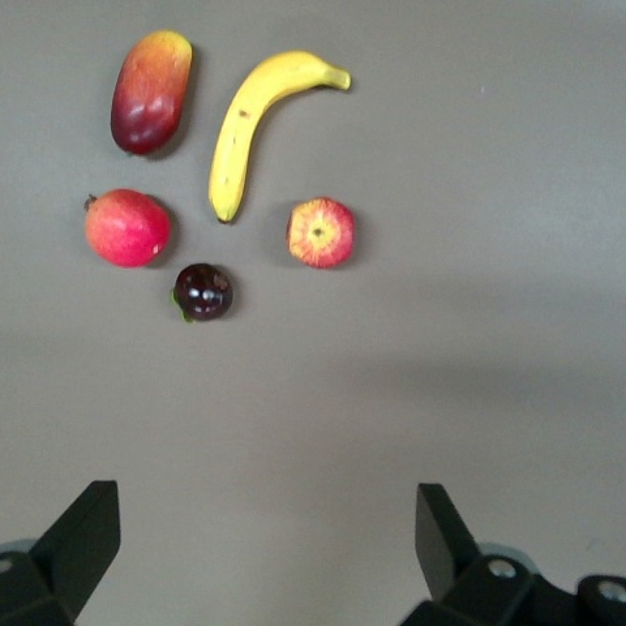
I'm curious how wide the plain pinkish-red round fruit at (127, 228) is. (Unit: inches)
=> 3.0 in.
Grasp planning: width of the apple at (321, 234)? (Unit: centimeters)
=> 6.2 cm.
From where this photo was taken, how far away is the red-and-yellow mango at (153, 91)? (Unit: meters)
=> 0.473 m.
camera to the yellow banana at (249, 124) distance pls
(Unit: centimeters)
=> 49.1 cm.
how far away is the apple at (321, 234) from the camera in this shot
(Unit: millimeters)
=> 479 mm.
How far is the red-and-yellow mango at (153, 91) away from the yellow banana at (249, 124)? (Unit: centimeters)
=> 9.4 cm.
